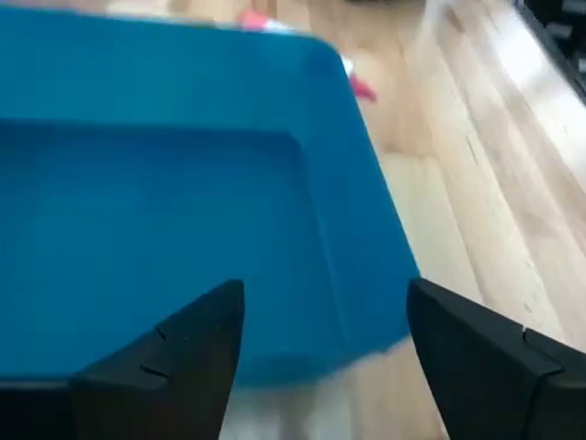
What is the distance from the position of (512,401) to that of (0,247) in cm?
22.1

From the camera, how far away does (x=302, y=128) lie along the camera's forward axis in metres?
0.270

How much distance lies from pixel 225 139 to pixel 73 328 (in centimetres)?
14.4

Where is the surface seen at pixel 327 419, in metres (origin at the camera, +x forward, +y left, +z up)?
(0.175, -0.016, -0.089)

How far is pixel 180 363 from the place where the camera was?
0.061 metres

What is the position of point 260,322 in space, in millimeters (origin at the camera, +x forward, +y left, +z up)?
(195, 16, -50)

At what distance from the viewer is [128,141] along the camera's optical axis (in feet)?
0.812

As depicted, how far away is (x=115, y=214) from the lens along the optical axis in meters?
0.215

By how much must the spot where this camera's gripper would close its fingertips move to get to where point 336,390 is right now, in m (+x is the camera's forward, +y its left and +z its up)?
(0.074, -0.010, -0.060)

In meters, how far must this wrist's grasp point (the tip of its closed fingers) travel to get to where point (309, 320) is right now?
0.096

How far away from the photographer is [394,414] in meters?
0.182

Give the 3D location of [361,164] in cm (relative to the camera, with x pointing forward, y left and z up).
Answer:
(19.0, -3.3, 2.7)

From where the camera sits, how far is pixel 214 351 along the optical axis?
7.6 cm

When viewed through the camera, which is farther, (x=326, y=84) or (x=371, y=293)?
(x=326, y=84)

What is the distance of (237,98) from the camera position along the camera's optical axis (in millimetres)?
255

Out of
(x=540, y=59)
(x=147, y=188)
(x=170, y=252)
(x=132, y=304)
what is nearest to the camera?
(x=132, y=304)

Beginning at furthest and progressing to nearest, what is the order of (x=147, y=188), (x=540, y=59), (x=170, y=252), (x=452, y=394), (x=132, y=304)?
(x=540, y=59)
(x=147, y=188)
(x=170, y=252)
(x=132, y=304)
(x=452, y=394)

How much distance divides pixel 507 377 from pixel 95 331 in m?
0.170

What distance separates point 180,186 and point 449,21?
1.236 feet

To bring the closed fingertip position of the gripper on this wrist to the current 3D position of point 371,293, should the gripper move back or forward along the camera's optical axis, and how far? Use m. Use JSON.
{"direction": "forward", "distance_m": 0.068}

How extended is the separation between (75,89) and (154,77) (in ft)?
0.154

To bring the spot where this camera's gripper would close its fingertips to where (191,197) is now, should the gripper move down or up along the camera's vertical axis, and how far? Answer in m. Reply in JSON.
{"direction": "up", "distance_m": 0.033}

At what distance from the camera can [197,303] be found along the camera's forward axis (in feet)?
0.284

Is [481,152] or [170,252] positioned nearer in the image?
[170,252]

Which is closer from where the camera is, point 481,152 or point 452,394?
point 452,394

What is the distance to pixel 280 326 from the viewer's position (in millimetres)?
196

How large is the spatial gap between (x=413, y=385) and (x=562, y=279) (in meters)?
0.134
